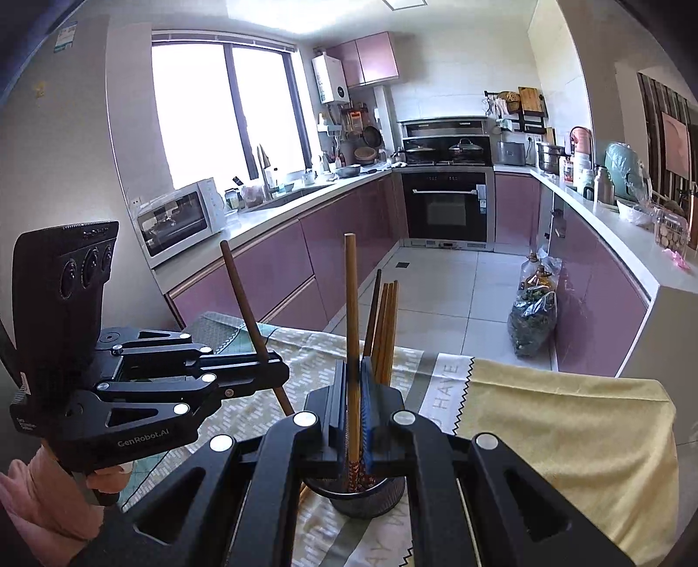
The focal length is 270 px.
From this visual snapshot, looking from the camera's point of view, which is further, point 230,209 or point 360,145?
point 360,145

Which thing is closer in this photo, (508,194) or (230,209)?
(230,209)

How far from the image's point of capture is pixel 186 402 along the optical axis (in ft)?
0.332

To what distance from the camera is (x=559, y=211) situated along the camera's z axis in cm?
114.5

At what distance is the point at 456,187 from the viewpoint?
202.4cm

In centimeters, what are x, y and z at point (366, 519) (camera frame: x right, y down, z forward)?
(1.5, 21.6, 20.1)

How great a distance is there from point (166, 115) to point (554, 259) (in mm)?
2486

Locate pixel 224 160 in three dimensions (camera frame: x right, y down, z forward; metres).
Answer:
(-0.853, -0.957, 1.482)

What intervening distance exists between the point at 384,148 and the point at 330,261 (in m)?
1.809

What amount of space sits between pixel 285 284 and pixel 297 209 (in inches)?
14.48

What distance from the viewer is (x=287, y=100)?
1891 millimetres

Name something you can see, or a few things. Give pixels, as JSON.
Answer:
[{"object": "light chopstick", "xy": [351, 314]}]

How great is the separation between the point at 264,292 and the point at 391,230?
5.382 feet

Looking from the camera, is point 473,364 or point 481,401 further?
point 473,364

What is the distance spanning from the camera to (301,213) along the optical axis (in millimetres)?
1257

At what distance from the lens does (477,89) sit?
1.780 meters

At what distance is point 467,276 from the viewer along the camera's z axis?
1947 millimetres

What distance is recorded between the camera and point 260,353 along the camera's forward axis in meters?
0.152
